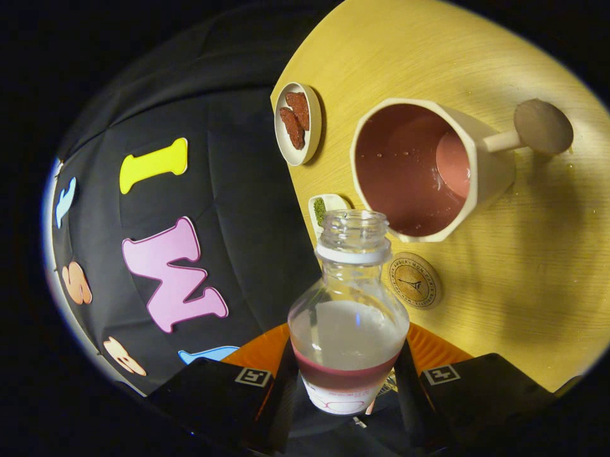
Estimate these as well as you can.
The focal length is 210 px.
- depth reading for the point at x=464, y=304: 6.6 inches.
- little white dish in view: Yes.
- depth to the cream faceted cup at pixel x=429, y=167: 5.6 inches.
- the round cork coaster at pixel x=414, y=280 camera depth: 9.0 inches.
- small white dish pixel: x=298, y=124
